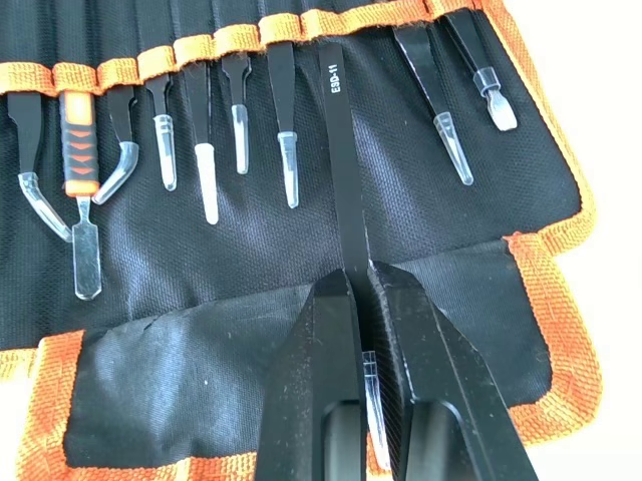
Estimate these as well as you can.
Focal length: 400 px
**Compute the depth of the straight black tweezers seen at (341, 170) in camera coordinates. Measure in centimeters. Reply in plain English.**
From the look of it, the straight black tweezers seen at (341, 170) are 10.9 cm from the camera.

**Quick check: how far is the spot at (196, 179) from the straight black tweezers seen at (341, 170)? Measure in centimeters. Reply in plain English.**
The vector from the spot at (196, 179) to the straight black tweezers seen at (341, 170) has a length of 5.2 cm.

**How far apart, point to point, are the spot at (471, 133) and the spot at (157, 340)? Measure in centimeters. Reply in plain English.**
The real-world distance between the spot at (471, 133) and the spot at (157, 340) is approximately 11.9 cm.

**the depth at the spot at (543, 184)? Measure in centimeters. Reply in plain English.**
Seen from the camera, the spot at (543, 184) lies at a depth of 12.2 cm.

